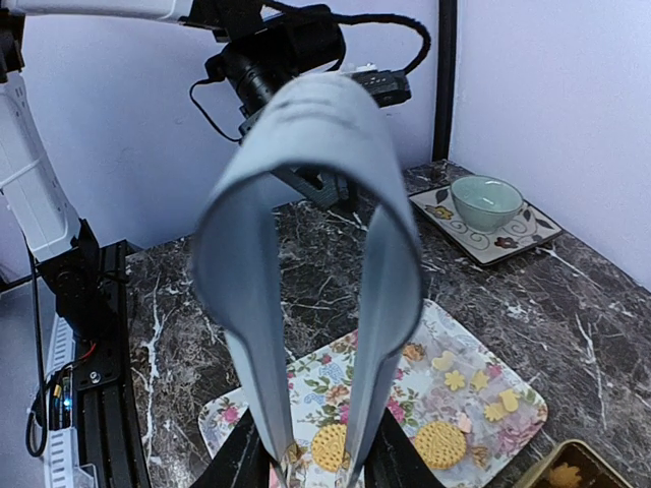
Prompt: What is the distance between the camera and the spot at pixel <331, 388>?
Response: approximately 0.334m

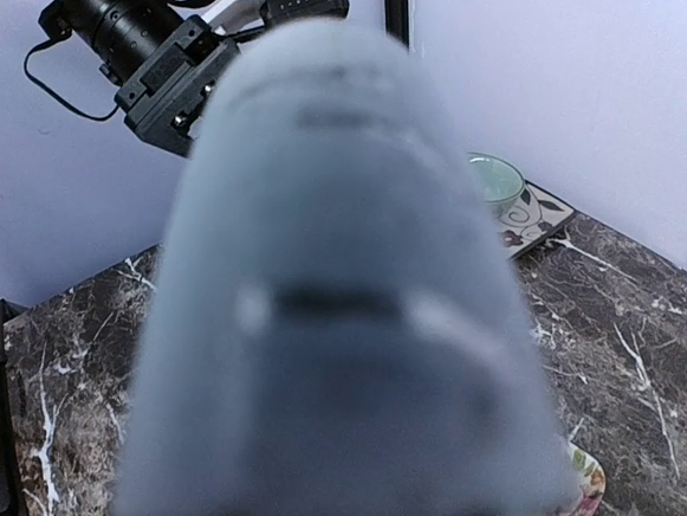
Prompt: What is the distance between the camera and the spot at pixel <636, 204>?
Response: approximately 0.452m

